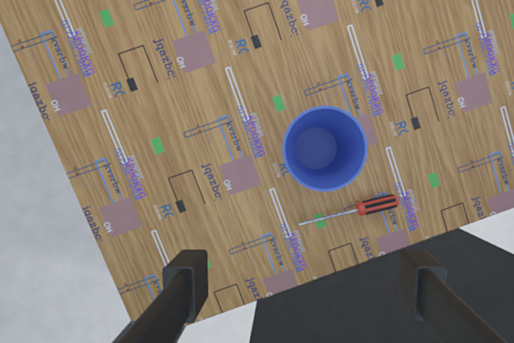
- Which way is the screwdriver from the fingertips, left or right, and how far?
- right 0.096 m
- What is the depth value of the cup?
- 0.402 m
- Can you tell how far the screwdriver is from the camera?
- 0.397 m
